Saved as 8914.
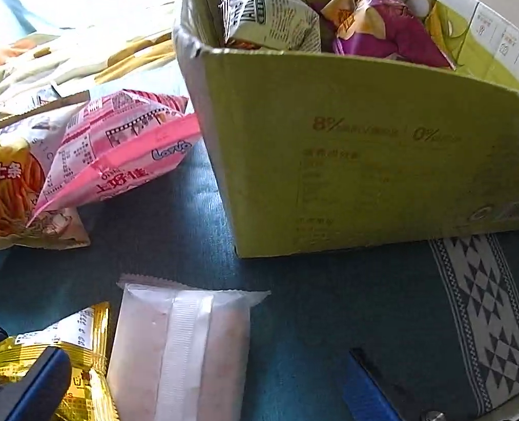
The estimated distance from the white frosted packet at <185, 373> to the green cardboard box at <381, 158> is 11.1 centimetres.
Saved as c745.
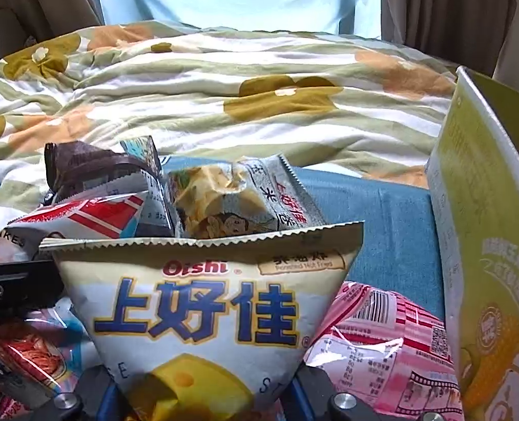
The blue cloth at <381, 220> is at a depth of 24.9 centimetres.
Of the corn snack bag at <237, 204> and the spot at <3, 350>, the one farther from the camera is the corn snack bag at <237, 204>.
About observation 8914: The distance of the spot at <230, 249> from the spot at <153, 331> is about 7.0 centimetres.
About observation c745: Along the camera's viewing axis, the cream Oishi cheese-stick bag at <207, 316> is 7.8 centimetres out.
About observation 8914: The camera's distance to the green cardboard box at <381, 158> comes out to 10.7 centimetres.
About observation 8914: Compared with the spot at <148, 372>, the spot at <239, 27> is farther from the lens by 8.2 centimetres.
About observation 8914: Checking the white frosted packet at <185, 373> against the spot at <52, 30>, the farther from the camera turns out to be the spot at <52, 30>.
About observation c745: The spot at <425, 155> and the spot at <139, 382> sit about 61.3 centimetres from each other.
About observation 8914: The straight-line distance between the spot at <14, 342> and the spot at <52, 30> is 130.9 centimetres.
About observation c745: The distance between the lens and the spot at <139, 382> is 6.8 centimetres.
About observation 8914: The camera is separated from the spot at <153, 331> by 12.3 centimetres.
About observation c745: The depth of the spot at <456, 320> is 17.0 centimetres.
